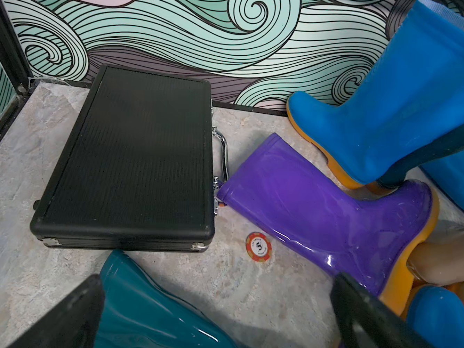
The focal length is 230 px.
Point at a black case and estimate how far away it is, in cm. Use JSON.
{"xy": [128, 197], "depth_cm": 28.9}
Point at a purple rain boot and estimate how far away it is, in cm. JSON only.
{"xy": [360, 237], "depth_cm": 34.4}
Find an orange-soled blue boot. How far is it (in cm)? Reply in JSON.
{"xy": [444, 72], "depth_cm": 29.1}
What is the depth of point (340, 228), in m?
0.349
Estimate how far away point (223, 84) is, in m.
0.530
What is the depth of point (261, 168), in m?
0.388
